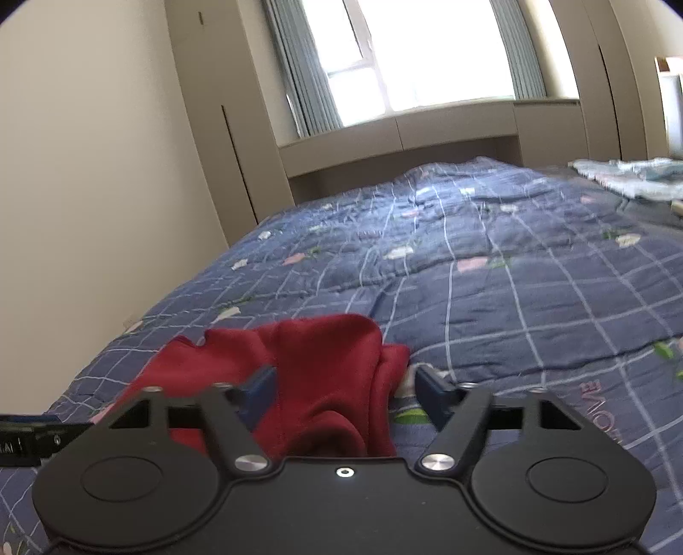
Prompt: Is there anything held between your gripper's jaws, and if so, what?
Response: No, nothing is held

Prompt: How far is pixel (474, 408) from me, looking through this camera, in cm?
Response: 7.9

Prompt: What is the distance between the camera and the beige shelf @ (401, 128), in cm?
Response: 154.6

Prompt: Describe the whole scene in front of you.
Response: I'm looking across a bed covered with blue bedding that has a pale grid and a leaf or flower pattern, with a crumpled red cloth lying near my gripper. Behind it are beige cabinets and a bright window with grey-blue curtains. A pale patterned cloth is at the far right.

Prompt: Is the gap between the camera and pixel (91, 320) smaller than 200 centimeters?
Response: yes

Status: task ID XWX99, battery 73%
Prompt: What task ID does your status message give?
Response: XWX99

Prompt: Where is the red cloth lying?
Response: The red cloth is lying on the blue checked bedding.

